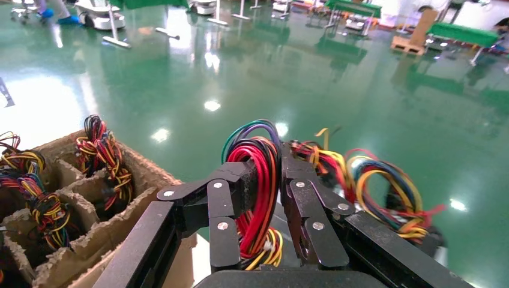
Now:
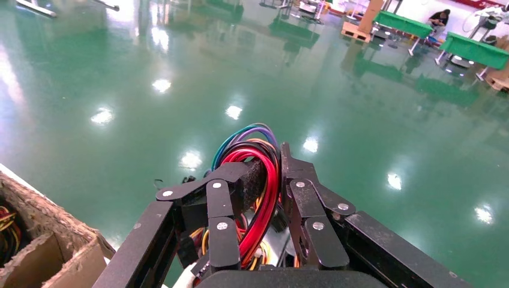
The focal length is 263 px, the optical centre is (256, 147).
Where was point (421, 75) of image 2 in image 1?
[487, 87]
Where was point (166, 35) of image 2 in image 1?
[218, 58]
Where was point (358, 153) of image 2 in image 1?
[413, 169]
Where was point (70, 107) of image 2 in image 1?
[138, 123]
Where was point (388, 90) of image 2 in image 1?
[445, 103]
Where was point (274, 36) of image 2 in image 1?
[320, 55]
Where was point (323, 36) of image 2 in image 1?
[371, 52]
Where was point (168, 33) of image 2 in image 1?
[219, 57]
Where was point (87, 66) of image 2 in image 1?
[152, 88]
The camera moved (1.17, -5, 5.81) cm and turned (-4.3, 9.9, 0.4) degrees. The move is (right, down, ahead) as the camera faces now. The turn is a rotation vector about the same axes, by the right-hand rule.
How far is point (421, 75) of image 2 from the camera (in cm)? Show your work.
In image 1: (487, 87)
Lens distortion: small
Without the rotation = (487, 87) rotated by (4.3, -9.9, -0.4) degrees = (419, 73)
Shift in x = 419 − 421 = -2 px, too small to triangulate
Depth by eye ≈ 416.7 cm
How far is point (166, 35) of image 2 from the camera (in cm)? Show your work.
In image 1: (218, 58)
Lens distortion: small
Without the rotation = (218, 58) rotated by (4.3, -9.9, -0.4) degrees = (167, 31)
Shift in y = 31 − 35 = -4 px, too small to triangulate
Depth by eye ≈ 318.3 cm
